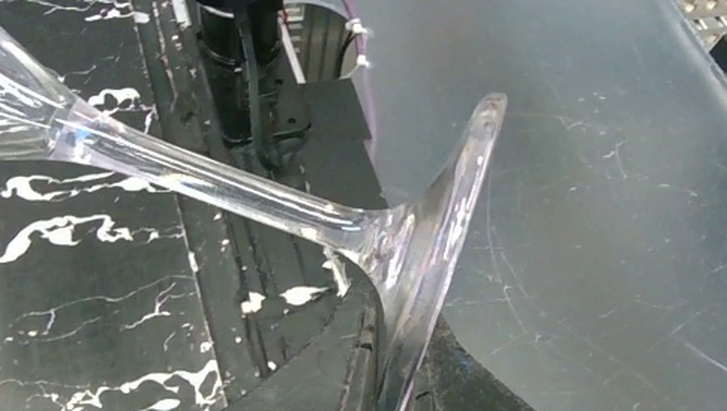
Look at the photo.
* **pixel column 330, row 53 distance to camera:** 57 centimetres.
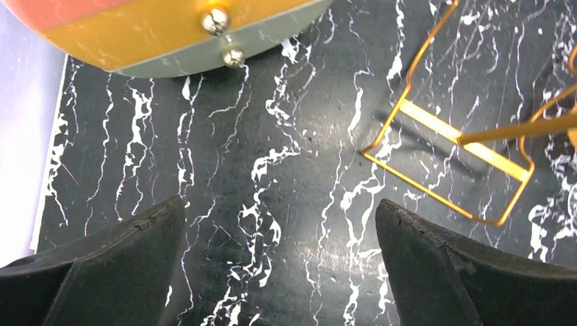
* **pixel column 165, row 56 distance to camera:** 28 centimetres.
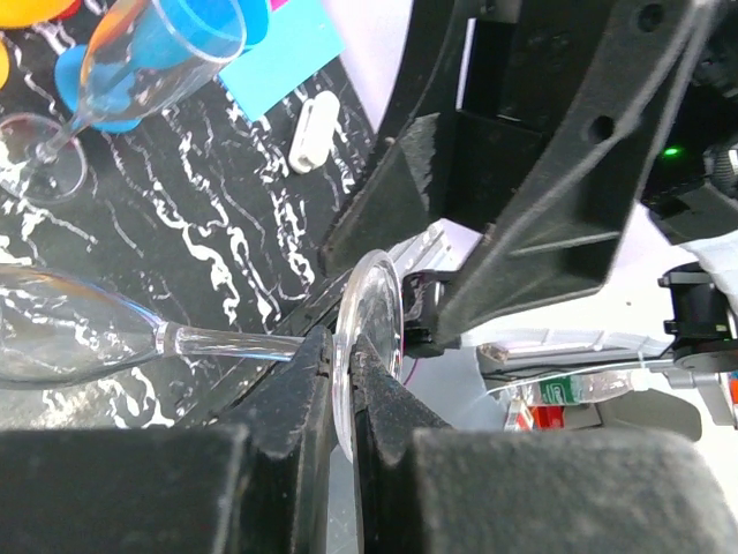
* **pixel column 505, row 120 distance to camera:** 19 centimetres.
